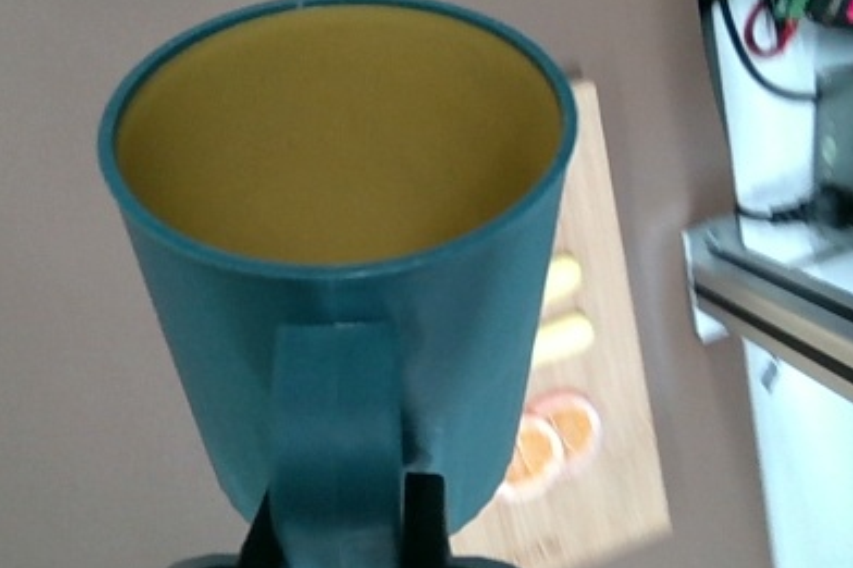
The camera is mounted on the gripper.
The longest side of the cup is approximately 116 millimeters.
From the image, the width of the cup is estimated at 69 millimeters.
